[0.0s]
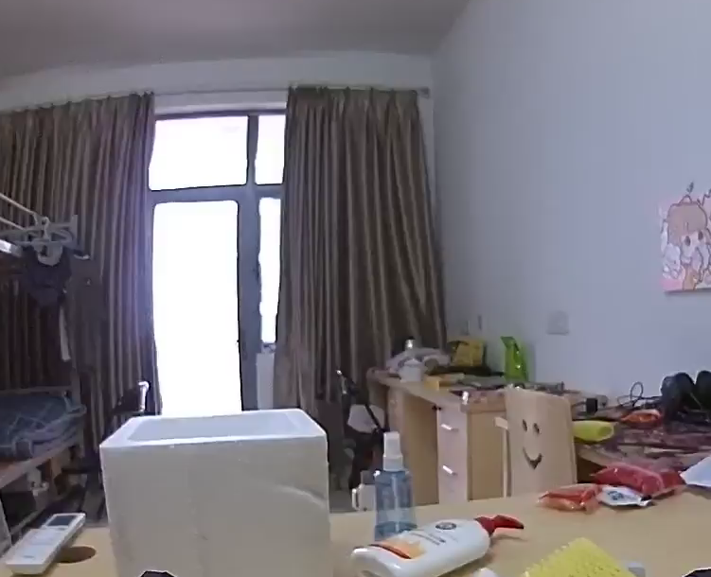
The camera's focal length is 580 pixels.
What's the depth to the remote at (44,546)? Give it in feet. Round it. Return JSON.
{"answer_ft": 2}
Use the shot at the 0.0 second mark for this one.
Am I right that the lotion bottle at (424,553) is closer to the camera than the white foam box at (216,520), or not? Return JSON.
{"answer": false}
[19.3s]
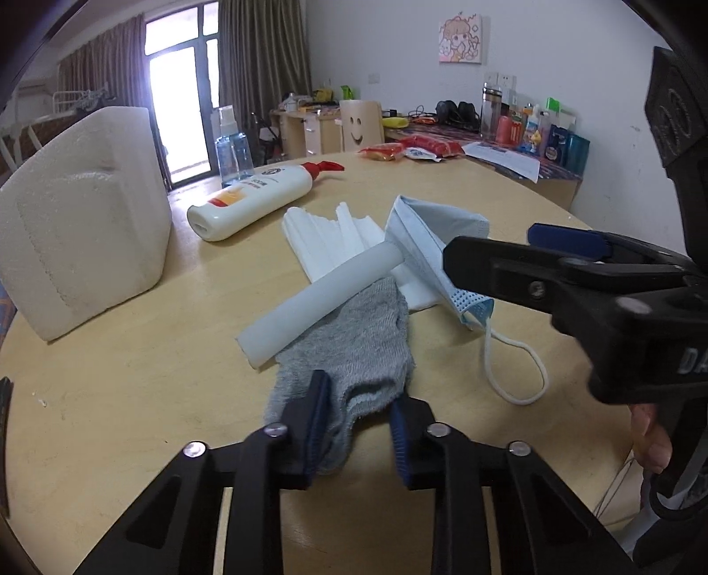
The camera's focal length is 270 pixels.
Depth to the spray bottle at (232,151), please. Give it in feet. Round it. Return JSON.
{"answer_ft": 1}
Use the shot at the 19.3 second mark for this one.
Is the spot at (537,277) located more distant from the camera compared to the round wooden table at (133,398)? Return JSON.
{"answer": false}
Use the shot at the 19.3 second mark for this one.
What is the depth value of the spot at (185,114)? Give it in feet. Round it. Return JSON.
{"answer_ft": 7}
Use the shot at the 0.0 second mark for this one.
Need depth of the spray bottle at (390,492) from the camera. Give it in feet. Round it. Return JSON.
{"answer_ft": 2}
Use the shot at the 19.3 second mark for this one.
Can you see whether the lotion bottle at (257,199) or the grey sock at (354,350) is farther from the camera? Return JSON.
{"answer": "lotion bottle"}
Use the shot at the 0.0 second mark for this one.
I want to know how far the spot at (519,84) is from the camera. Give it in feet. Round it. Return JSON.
{"answer_ft": 9}
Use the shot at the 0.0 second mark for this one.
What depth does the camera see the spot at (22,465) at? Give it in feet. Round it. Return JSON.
{"answer_ft": 8}
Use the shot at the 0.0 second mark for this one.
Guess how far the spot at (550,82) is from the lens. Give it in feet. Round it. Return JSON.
{"answer_ft": 8}
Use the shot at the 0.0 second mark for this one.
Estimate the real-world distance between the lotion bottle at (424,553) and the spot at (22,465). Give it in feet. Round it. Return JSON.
{"answer_ft": 9}
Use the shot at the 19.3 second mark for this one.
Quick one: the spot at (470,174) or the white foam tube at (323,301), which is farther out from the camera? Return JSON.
{"answer": "spot at (470,174)"}
